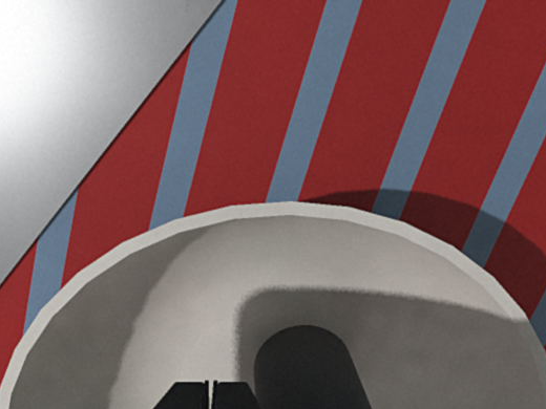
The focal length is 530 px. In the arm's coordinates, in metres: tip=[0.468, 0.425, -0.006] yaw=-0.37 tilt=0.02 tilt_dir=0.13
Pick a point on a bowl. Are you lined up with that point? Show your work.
Bowl: pixel (254, 284)
Going straight down, the gripper lands at: (217, 299)
Offset right in the picture ≈ 0.011 m
Offset up in the picture ≈ 0.004 m
Picture right, in the arm's axes = (cos(yaw), sin(yaw)) = (cos(-0.37), sin(-0.37)) = (0.932, -0.362)
Picture up, in the arm's axes = (-sin(yaw), cos(yaw)) = (0.362, 0.932)
Move = offset right × picture right + offset up × picture up = 0.011 × (0.932, -0.362) + 0.004 × (0.362, 0.932) = (0.012, 0.000) m
Target = tip + move = (0.468, 0.425) + (0.012, 0.000) = (0.480, 0.425) m
Distance to move = √(0.012² + 0.000²) = 0.012 m
Lined up (within 0.02 m)? 0.012 < 0.02, so yes
